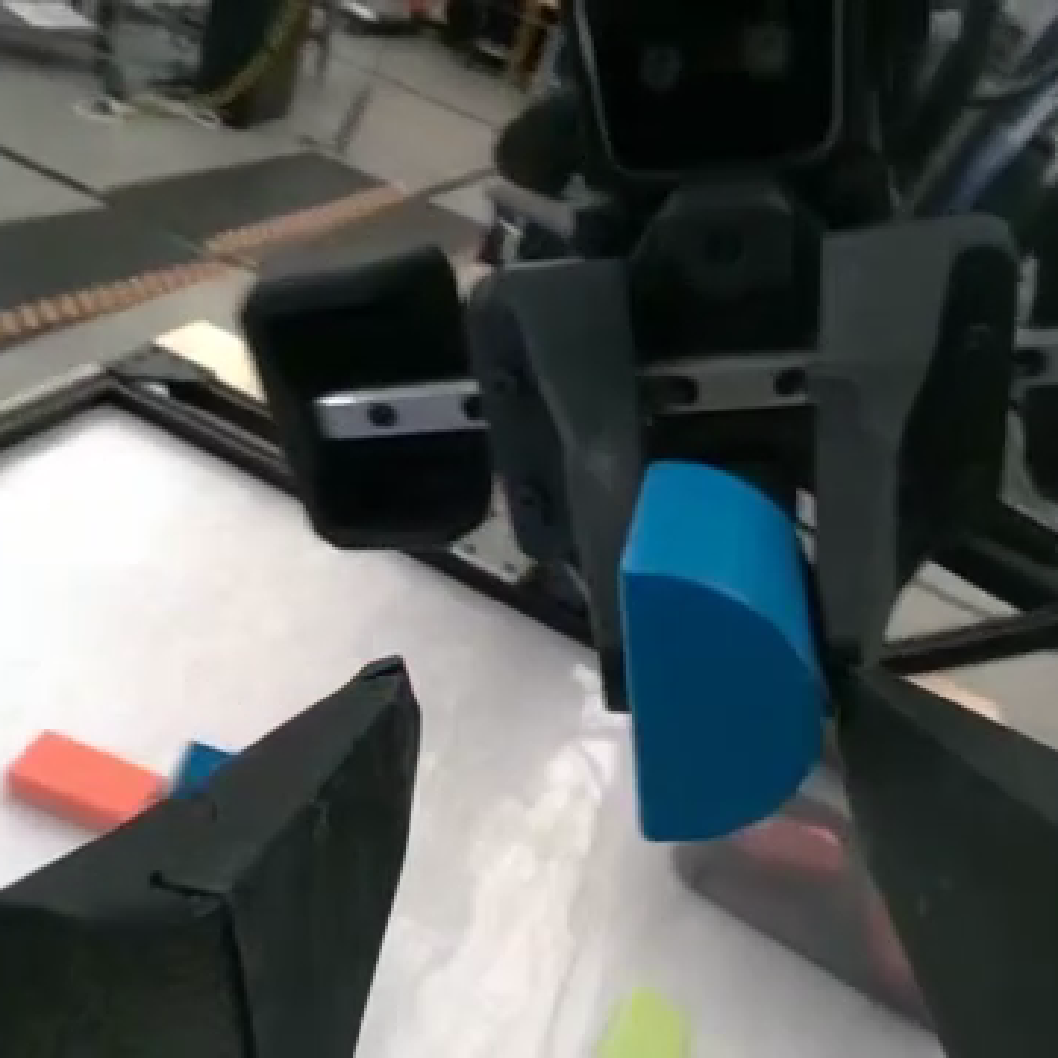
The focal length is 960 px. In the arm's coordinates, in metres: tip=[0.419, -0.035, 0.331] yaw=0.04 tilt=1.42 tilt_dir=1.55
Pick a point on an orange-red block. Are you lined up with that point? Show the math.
Orange-red block: pixel (83, 771)
Where the gripper would land if lowered vertically: (634, 703)
Error right in the image ≈ -0.117 m
Error up in the image ≈ 0.234 m (measured parallel to the ground, though from here the point appears below the landing spot)
Image right, in the arm's axes = (cos(yaw), sin(yaw)) = (cos(0.04), sin(0.04)) = (0.999, 0.040)
Image up, in the arm's axes = (-sin(yaw), cos(yaw)) = (-0.040, 0.999)
Move = error right * image right + error up * image up = -0.117 * (0.999, 0.040) + 0.234 * (-0.040, 0.999) = (-0.126, 0.229) m
Goal = tip + move = (0.419, -0.035) + (-0.126, 0.229) = (0.293, 0.194) m
Length of the move = sqrt((-0.126)^2 + 0.229^2) = 0.261 m
Lined up (within 0.02 m)? 0.261 >= 0.02, so no
